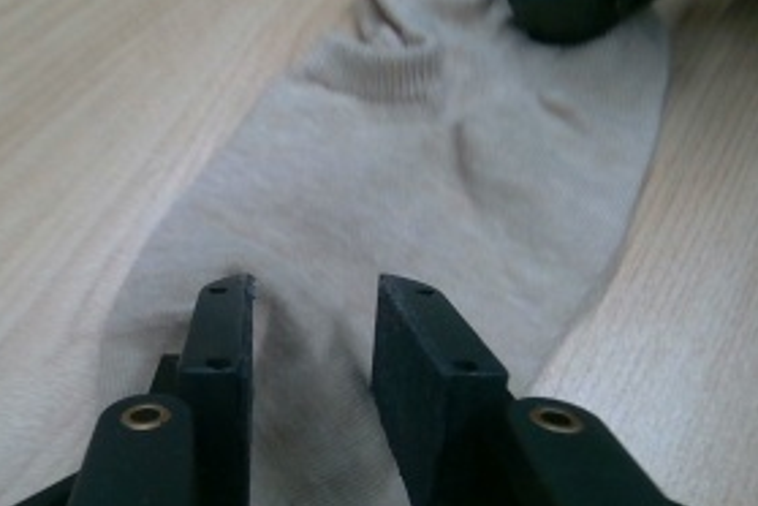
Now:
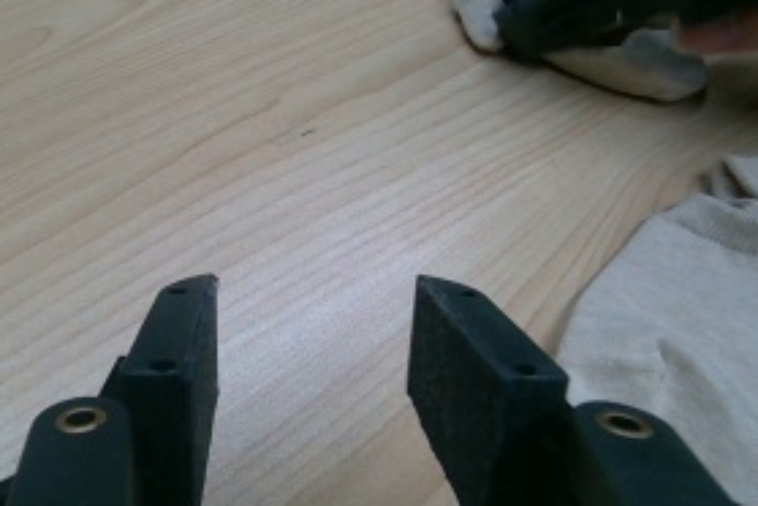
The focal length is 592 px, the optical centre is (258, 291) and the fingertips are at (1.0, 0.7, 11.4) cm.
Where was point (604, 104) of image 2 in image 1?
out of view
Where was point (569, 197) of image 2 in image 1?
[175, 79]
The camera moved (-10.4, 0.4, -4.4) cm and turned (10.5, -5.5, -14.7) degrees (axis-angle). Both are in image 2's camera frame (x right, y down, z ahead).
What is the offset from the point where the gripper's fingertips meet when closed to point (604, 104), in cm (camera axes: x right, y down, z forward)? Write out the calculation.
Match in image 1: out of view, so can't triangulate
Depth ≈ 23.7 cm
Right of the camera ≈ 14.0 cm
Down from the camera ≈ -7.6 cm
Offset = (right, down, depth) - fingertips = (14.0, -7.6, 23.7) - (1.0, 0.7, 11.4) = (13.0, -8.3, 12.3) cm
Is that point where the fingertips would close? no
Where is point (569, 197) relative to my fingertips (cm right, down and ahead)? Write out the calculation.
Match in image 1: (175, 79)
Lens distortion: small
With the camera's turn undone = (175, 79) rotated by (-10.5, 5.5, 14.7) degrees = (274, 189)
Shift in x = 274 - 569 = -295 px
Pixels from centre = 274 - 258 = 16 px
Depth = (focal length · move right - pixels from centre · move ahead) / shift = (592 · (-10.4) - 16 · (-4.4)) / (-295) = (-6156.8 - (-70.4)) / (-295) = -6086.4 / (-295) = 20.6 cm
Right of the camera = (x - centre x) · depth / focal length = (569 - 258) · 20.6 / 592 = 10.8 cm
Down from the camera = (y - centre y) · depth / focal length = (197 - 291) · 20.6 / 592 = -3.3 cm
Offset = (right, down, depth) - fingertips = (10.8, -3.3, 20.6) - (1.0, 0.7, 11.4) = (9.8, -4.0, 9.2) cm
Is that point where the fingertips would close? no
